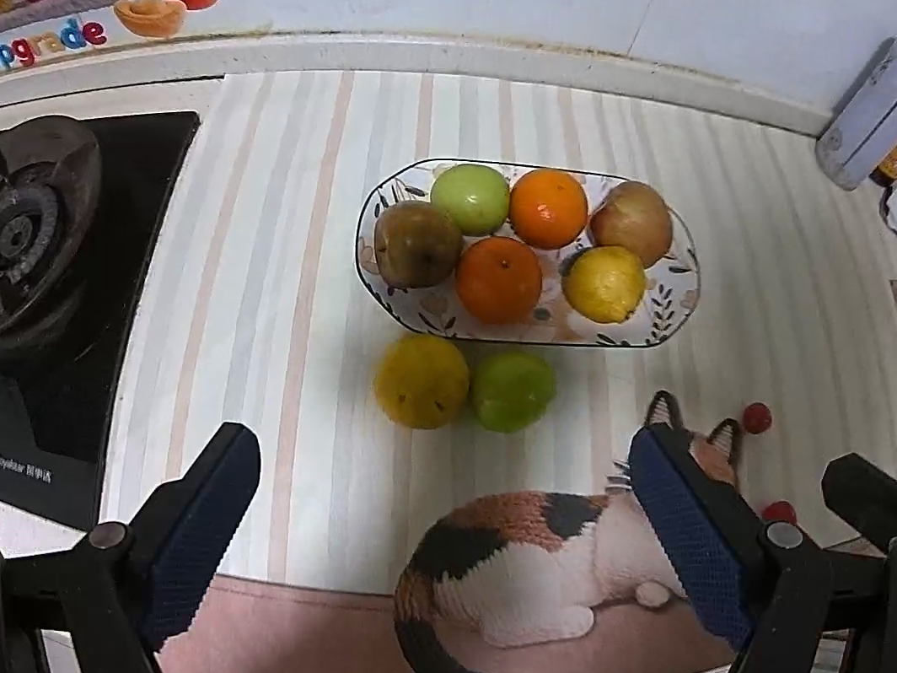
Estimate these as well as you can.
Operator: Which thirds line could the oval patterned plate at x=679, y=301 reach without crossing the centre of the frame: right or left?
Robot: Right
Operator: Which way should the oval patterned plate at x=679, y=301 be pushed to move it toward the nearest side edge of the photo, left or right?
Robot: Right
